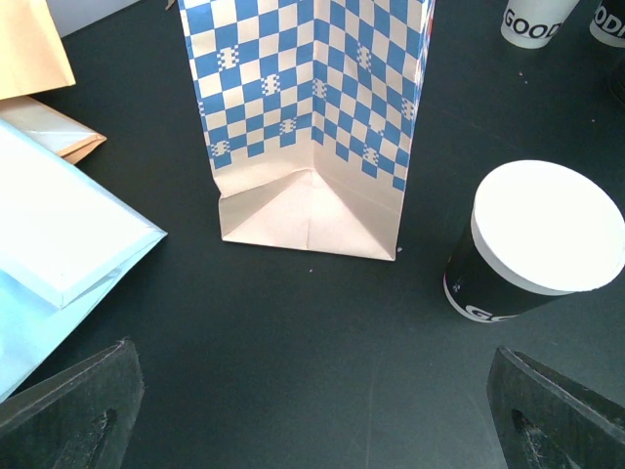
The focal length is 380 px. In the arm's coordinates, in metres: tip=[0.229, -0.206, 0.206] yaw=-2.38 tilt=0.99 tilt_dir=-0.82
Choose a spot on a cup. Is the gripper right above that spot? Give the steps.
Cup: pixel (543, 238)
Where the gripper would land: (313, 430)
Offset right in the image ≈ 0.131 m
Offset up in the image ≈ 0.093 m
Image right, in the arm's axes = (cos(yaw), sin(yaw)) = (cos(-2.38), sin(-2.38)) = (-0.724, -0.690)
Image up, in the arm's axes = (-sin(yaw), cos(yaw)) = (0.690, -0.724)
Move = offset right × image right + offset up × image up = 0.131 × (-0.724, -0.690) + 0.093 × (0.690, -0.724) = (-0.031, -0.158) m
New position = tip + move = (0.229, -0.206) + (-0.031, -0.158) = (0.198, -0.364) m
Length of the move = √((-0.031)² + (-0.158)²) = 0.161 m
Lined up (within 0.02 m)? 0.161 ≥ 0.02, so no
